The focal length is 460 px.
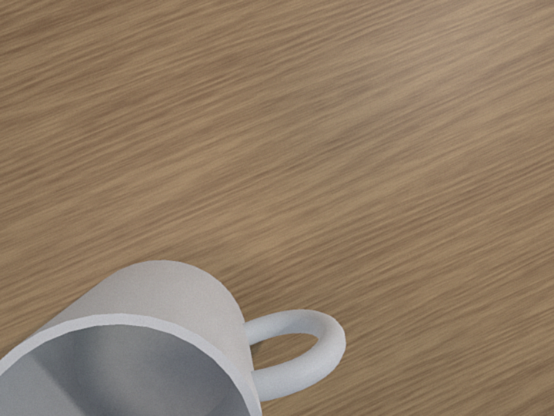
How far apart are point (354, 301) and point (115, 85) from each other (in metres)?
0.157

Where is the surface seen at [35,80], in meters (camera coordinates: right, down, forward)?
(-0.111, -0.059, 0.213)

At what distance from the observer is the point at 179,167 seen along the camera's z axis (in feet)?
0.730

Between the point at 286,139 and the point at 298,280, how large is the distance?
7.1 cm

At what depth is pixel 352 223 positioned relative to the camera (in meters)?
0.234

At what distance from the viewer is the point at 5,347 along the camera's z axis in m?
0.216

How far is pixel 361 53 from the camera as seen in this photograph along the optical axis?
0.231m

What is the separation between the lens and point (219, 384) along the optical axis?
22.5 centimetres

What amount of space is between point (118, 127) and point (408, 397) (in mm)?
200

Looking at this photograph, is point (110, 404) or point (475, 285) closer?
point (110, 404)

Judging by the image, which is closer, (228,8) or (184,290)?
(184,290)

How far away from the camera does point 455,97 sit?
23.8 cm

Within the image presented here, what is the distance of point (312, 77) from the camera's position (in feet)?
0.751

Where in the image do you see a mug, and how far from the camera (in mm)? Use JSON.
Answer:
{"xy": [157, 357], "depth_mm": 221}

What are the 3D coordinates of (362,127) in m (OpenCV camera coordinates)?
(0.043, -0.041, 0.233)

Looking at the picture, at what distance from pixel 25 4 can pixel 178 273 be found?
0.143 meters

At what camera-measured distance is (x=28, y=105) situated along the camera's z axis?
0.213m

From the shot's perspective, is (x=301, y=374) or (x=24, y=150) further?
(x=24, y=150)
